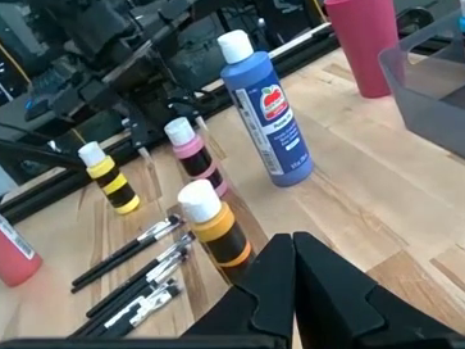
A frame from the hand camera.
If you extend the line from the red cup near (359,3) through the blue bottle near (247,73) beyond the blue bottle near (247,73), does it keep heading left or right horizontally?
left
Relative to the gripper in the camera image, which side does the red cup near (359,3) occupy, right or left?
right
